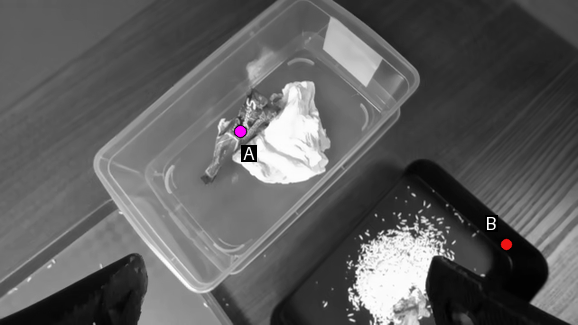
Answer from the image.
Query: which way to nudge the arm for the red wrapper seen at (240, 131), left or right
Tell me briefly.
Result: Left, that's it.
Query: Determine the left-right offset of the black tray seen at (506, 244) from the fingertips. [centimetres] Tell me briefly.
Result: 26.6 centimetres to the right, approximately.
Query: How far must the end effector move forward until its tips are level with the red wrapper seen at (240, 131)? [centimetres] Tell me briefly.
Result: Roughly 29.0 centimetres.
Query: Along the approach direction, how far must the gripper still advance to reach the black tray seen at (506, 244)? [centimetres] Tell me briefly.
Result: 21.0 centimetres ahead.
